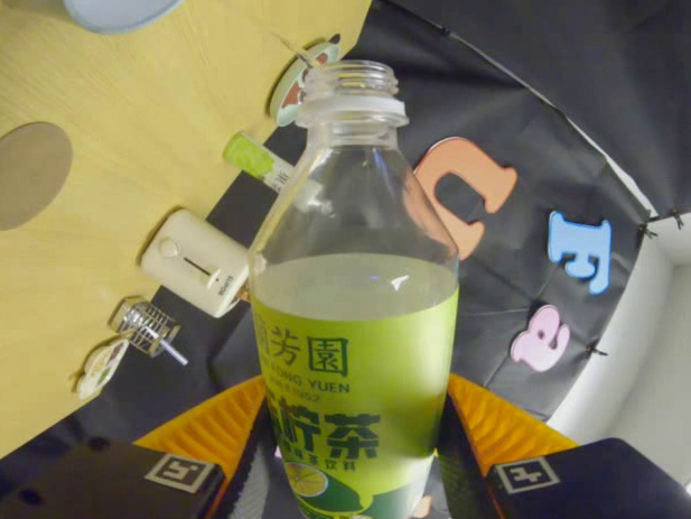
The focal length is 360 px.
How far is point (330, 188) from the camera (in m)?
0.094
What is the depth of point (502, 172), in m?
1.008
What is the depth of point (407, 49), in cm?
91.6
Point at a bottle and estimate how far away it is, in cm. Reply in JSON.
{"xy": [354, 251], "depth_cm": 8.7}
